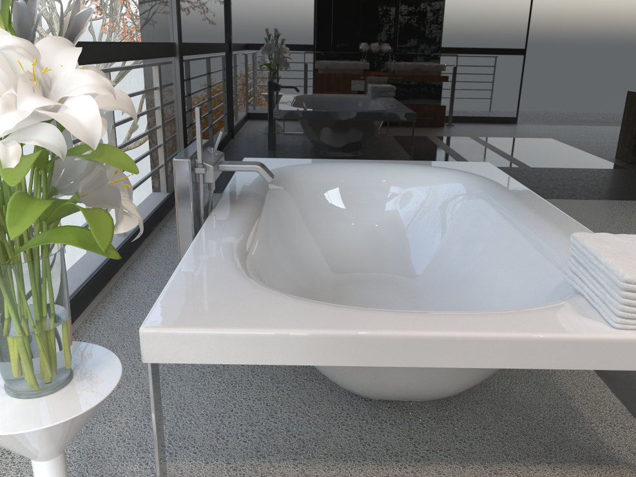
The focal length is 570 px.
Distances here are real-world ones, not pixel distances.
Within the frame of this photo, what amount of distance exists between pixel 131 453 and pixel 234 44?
10.2 feet

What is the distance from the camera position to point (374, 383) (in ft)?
5.23

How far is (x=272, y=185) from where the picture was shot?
8.59 feet

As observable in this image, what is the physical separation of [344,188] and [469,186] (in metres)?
0.62

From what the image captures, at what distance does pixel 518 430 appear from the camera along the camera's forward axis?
1725mm

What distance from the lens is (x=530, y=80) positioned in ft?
13.4

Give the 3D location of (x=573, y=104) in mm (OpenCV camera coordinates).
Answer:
(1848, -973, 4145)

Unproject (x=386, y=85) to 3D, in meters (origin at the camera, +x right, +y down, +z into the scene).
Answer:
(0.49, -1.10, 4.09)

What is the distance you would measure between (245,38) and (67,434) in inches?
135

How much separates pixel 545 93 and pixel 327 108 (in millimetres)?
1570

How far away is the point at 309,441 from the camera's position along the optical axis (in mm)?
1657

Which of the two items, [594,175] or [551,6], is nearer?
[551,6]

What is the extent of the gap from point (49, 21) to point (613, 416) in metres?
11.2

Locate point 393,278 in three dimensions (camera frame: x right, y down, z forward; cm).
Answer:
(36, 19, 275)

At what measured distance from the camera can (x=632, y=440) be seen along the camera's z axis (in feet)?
5.55

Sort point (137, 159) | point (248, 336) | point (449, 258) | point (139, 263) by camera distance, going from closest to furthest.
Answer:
point (248, 336), point (449, 258), point (139, 263), point (137, 159)

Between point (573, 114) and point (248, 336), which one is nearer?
point (248, 336)

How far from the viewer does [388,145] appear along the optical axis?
423 cm

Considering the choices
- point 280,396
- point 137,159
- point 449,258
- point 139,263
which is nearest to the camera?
point 280,396

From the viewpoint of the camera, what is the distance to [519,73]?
407 cm

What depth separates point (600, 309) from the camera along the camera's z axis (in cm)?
134

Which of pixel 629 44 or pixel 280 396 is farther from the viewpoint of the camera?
pixel 629 44

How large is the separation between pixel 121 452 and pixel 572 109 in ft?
12.6
